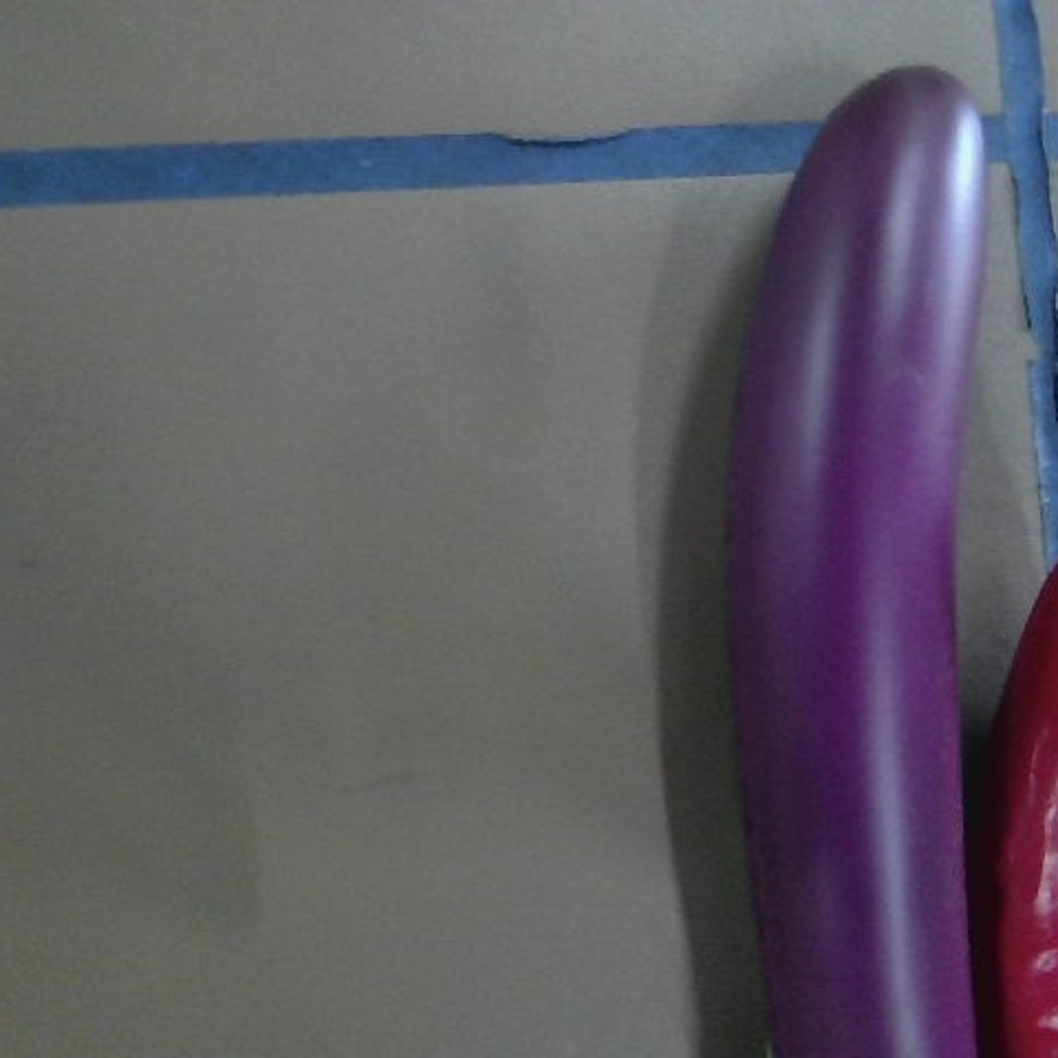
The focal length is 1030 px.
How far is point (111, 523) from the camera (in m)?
0.183
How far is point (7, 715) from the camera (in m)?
0.179
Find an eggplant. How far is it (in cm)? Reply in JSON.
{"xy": [858, 358], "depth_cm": 17.2}
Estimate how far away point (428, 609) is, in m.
0.194
